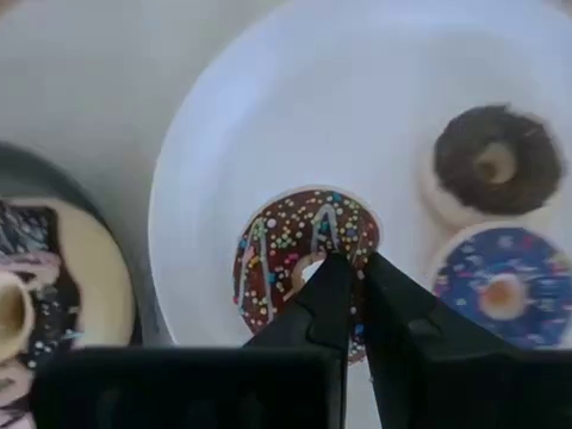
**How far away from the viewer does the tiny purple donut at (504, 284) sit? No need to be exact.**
5 in

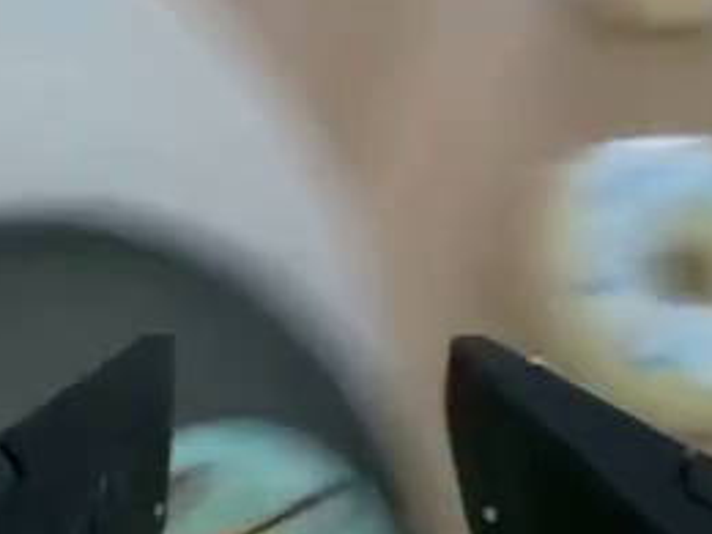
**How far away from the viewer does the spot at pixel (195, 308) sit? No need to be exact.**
9 in

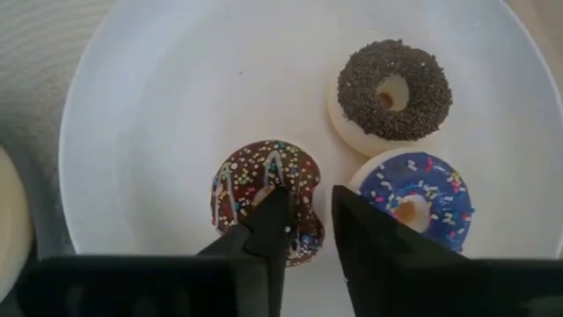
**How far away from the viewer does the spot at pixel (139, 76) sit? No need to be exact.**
5 in

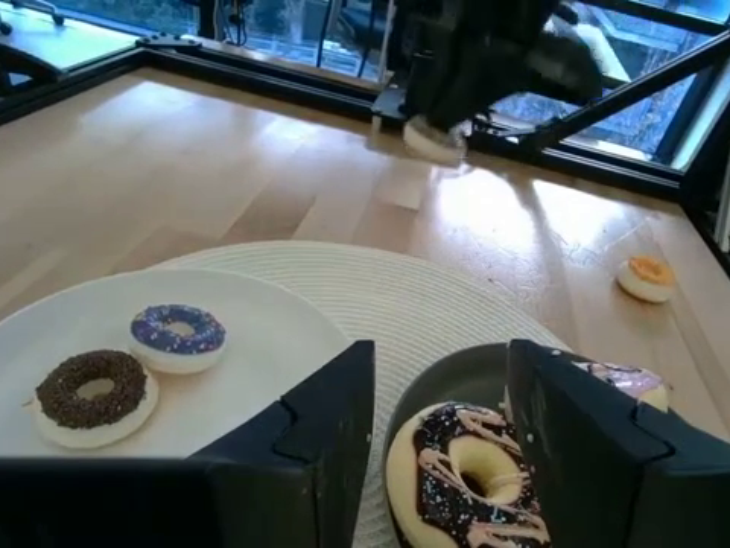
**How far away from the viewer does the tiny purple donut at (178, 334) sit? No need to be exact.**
10 in

